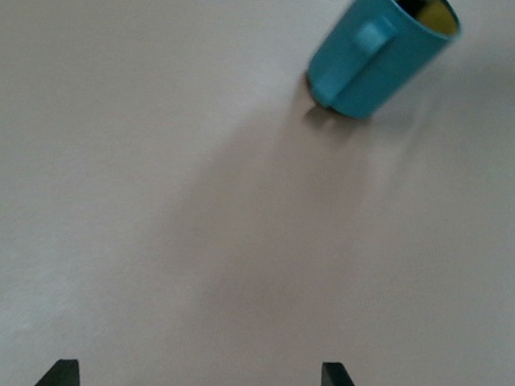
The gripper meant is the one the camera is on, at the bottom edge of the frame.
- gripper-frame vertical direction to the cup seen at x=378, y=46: up
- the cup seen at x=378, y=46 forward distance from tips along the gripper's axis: 14 cm
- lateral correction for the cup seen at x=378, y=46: right
